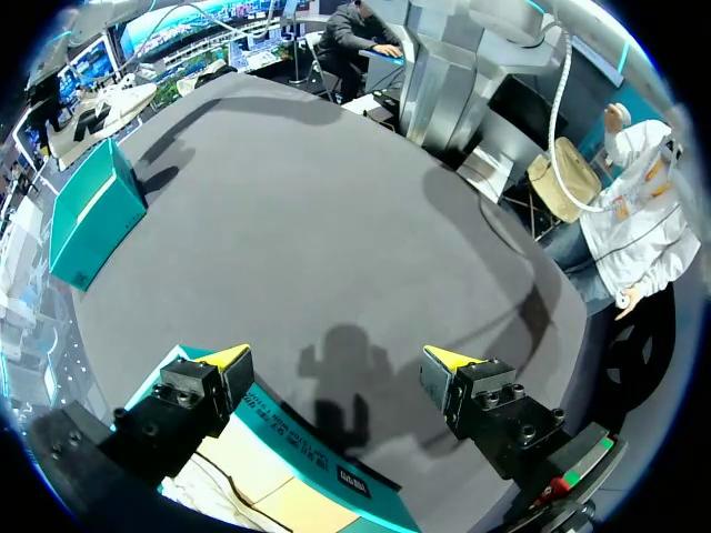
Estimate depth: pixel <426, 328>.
The image puts pixel <426, 328> at a depth of 36.3 centimeters.
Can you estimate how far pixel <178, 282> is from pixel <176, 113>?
As the crow flies, pixel <176, 113> to pixel <178, 282> is 75.1 centimeters.
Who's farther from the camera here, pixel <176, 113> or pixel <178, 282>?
From the camera's viewpoint, the farther of pixel <176, 113> and pixel <178, 282> is pixel <176, 113>.
